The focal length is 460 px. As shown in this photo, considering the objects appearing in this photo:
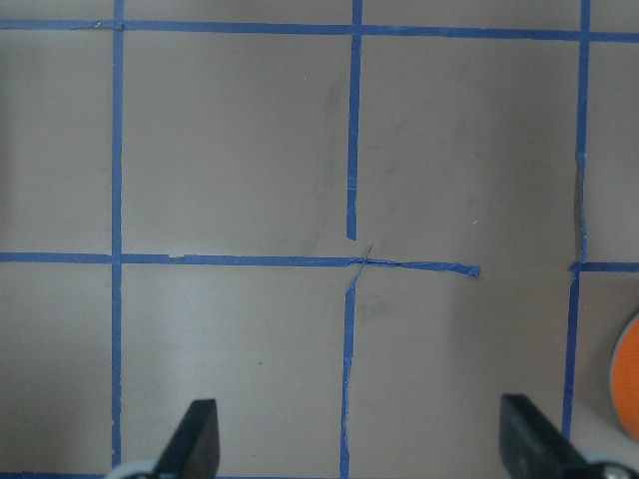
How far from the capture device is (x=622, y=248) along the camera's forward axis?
1.598ft

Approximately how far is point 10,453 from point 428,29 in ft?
2.06

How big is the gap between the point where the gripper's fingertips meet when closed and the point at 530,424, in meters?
0.06

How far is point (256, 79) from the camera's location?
1.554 feet

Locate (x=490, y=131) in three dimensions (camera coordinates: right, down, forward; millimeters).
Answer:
(176, -114, 479)

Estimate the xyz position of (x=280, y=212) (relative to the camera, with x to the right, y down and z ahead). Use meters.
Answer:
(-0.042, -0.030, 0.482)

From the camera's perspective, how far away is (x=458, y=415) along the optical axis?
0.50 meters

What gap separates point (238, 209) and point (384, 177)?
0.16m

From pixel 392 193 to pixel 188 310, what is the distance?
24.7 centimetres

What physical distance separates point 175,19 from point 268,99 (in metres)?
0.12

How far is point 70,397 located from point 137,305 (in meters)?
0.12

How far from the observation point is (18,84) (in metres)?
0.47

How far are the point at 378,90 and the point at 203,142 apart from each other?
0.19 m

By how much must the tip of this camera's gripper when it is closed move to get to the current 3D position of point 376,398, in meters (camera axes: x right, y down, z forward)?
(0.048, 0.110, 0.334)

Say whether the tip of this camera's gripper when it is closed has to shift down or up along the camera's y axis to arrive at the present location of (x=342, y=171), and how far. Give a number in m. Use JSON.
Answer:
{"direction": "up", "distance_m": 0.130}

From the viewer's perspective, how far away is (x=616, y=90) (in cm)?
47.7

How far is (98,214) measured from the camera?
48.0 cm

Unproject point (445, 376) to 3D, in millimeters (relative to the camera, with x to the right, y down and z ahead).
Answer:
(133, 144, 493)

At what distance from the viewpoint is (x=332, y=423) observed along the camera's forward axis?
1.625 feet

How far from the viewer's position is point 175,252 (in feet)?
1.58

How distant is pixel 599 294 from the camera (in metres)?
0.49

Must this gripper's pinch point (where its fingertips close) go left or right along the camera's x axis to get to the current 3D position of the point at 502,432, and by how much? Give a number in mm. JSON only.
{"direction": "right", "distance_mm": 45}
